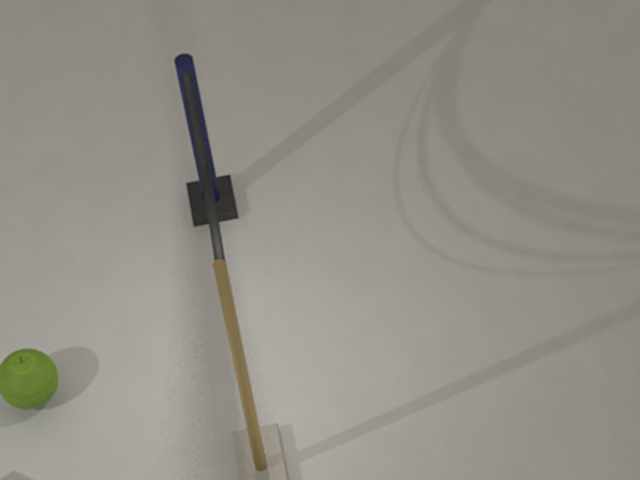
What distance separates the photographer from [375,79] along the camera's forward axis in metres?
2.684

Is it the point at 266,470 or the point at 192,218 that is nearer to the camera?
the point at 266,470

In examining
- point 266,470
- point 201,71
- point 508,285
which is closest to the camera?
point 266,470

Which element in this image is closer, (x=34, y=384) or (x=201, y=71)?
(x=34, y=384)

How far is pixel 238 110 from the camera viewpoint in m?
2.670

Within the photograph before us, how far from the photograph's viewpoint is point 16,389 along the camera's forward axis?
7.669ft

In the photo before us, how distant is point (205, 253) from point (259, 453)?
0.355 meters

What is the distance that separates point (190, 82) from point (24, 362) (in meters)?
0.389

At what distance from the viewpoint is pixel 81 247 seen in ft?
8.337

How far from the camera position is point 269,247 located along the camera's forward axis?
98.94 inches

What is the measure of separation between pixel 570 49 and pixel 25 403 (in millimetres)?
896

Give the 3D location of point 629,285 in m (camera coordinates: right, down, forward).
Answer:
(0.381, 0.056, 2.423)

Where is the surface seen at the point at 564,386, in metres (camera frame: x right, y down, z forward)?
(0.290, 0.174, 2.337)

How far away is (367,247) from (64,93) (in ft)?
1.688

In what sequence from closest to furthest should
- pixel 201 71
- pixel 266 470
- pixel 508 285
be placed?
1. pixel 266 470
2. pixel 508 285
3. pixel 201 71

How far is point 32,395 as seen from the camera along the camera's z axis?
2341mm

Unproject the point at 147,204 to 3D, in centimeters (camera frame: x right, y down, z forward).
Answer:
(-22.6, -4.6, 257.8)

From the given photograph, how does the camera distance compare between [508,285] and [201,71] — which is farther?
[201,71]

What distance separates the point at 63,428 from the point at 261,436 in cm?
24.4

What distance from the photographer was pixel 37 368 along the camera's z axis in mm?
2344

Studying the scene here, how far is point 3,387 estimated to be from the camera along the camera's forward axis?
2347 millimetres

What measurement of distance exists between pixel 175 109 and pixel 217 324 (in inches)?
14.85

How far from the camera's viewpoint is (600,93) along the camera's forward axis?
2631 mm
